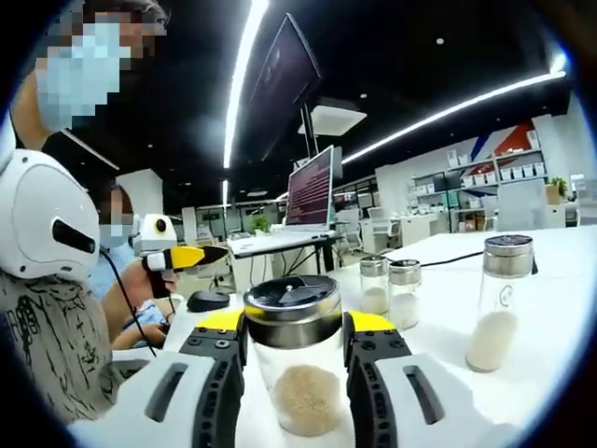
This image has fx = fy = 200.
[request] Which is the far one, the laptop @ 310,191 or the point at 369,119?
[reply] the point at 369,119
